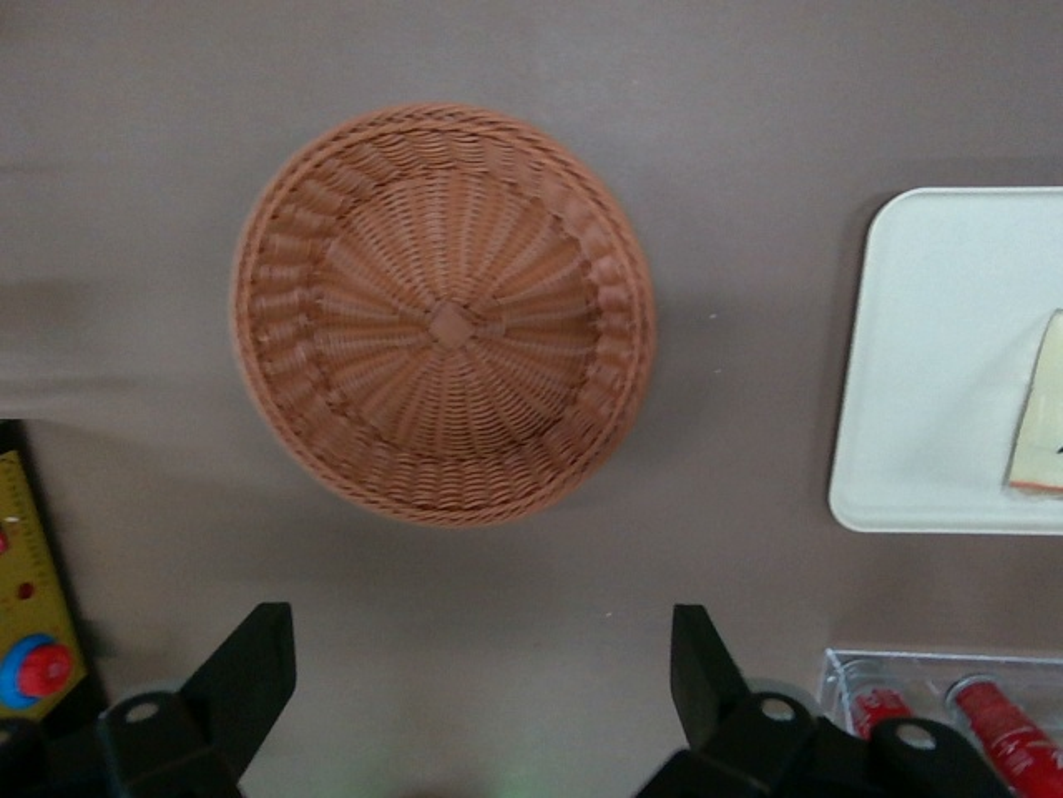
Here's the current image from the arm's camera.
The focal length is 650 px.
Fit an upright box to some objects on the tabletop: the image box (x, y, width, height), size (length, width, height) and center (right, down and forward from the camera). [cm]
- brown wicker basket: [233, 105, 421, 422]; [28.2, 28.0, 5.7]; [-6.2, -5.3, 46.8] cm

